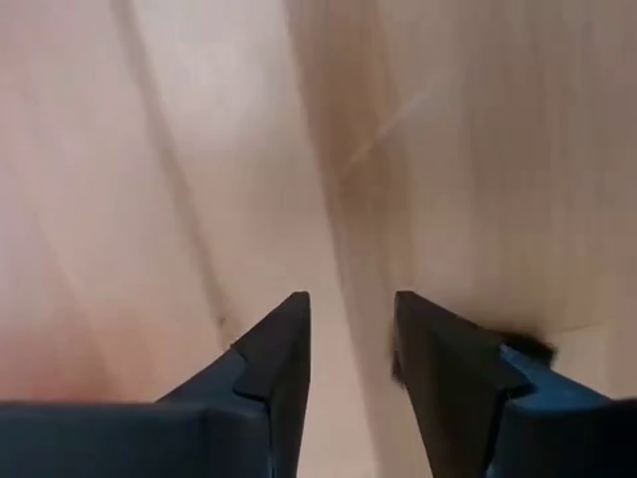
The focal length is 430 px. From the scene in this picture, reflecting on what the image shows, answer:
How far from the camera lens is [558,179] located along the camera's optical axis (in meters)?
0.138

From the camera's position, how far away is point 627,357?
0.539 ft

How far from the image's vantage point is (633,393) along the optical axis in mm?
171

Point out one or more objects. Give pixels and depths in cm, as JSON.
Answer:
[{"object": "counter", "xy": [122, 158], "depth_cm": 13.2}]

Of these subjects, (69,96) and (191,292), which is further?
(191,292)

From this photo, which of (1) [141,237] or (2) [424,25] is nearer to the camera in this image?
(2) [424,25]

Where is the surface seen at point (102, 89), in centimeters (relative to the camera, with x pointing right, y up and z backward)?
(-6.3, 4.4, -12.5)

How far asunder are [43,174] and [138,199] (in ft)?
0.099

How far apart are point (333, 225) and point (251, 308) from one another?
0.042 meters

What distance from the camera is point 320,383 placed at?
16.5cm

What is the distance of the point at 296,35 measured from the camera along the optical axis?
0.121 metres

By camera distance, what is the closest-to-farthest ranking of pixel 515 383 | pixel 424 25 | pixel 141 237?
pixel 515 383
pixel 424 25
pixel 141 237

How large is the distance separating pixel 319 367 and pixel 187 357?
49 mm

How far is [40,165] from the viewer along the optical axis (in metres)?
0.132

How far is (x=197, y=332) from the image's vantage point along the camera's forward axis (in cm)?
15.5

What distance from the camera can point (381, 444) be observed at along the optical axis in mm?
177

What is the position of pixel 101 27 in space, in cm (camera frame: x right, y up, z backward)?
(-6.1, 5.9, -11.9)

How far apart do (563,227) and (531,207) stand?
0.046 feet
